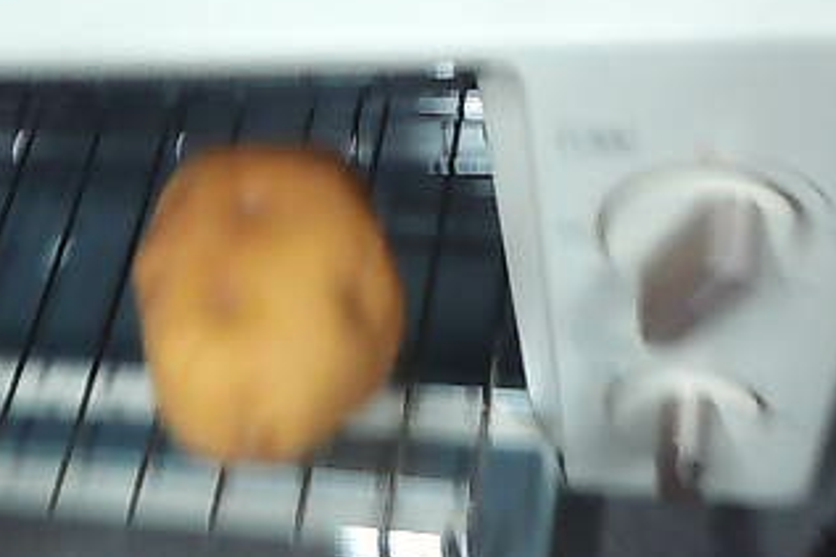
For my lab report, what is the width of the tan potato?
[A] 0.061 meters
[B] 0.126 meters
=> A
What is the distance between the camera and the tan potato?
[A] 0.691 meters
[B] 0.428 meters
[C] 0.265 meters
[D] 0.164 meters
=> C
